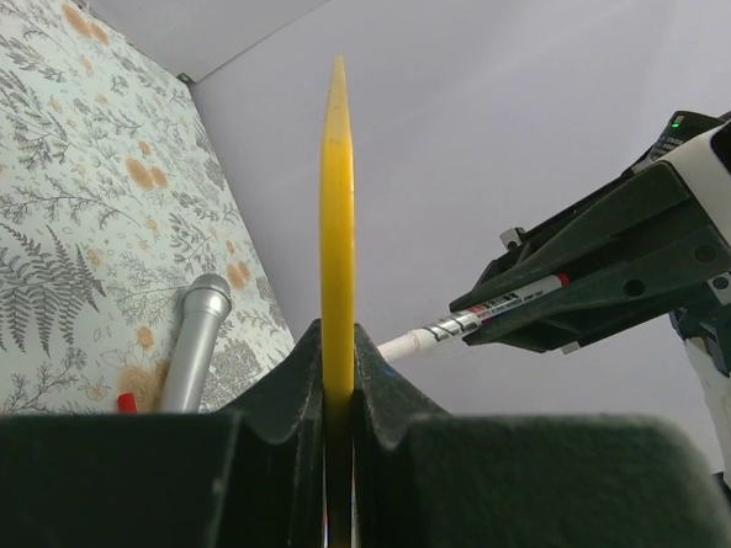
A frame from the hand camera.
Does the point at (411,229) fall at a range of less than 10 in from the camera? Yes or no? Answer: no
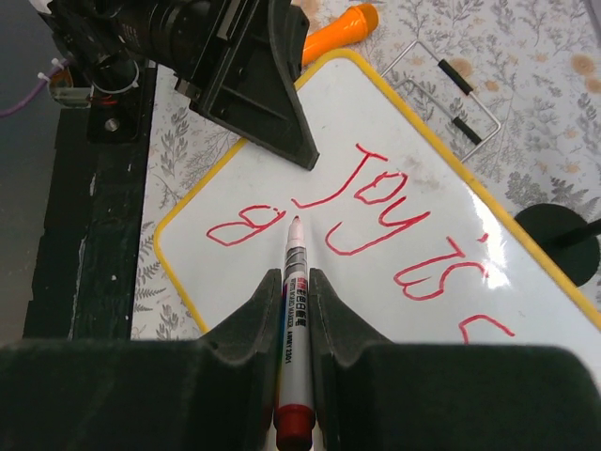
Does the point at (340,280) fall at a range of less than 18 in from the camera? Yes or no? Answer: yes
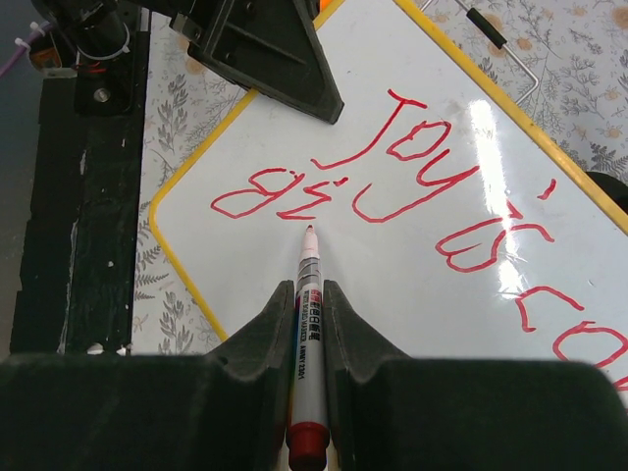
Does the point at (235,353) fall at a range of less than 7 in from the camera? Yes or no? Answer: yes
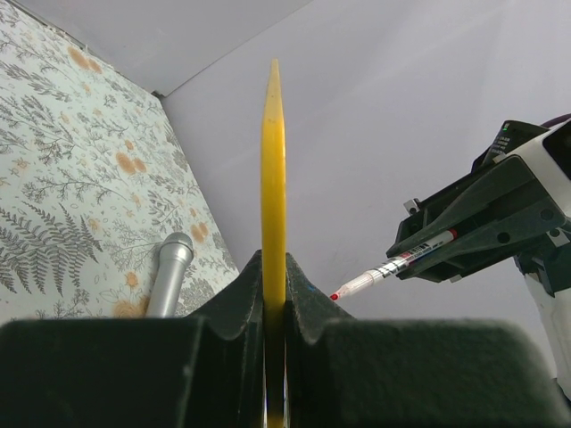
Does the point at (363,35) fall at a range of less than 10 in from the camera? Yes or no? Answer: no
